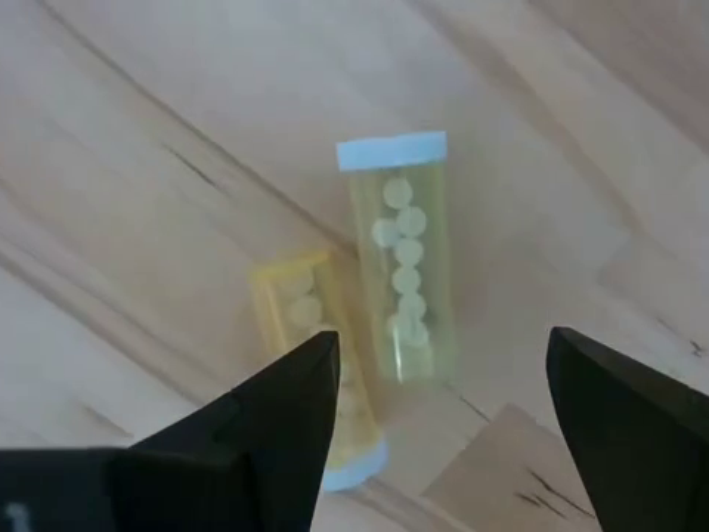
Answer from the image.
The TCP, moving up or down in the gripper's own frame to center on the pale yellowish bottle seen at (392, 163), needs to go 3.9 cm up.
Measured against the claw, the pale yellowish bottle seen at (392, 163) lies left.
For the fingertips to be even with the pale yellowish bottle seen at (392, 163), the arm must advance 2.4 cm.
